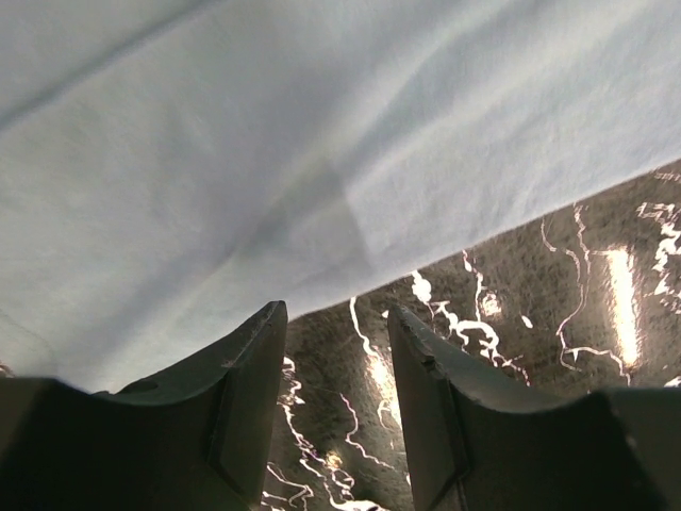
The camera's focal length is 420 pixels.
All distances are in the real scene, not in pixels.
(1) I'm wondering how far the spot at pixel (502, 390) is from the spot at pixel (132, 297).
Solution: 162 millimetres
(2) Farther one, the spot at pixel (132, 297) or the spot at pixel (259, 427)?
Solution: the spot at pixel (132, 297)
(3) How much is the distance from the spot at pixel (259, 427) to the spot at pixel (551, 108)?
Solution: 146 millimetres
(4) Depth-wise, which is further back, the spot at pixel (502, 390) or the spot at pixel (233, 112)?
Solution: the spot at pixel (233, 112)
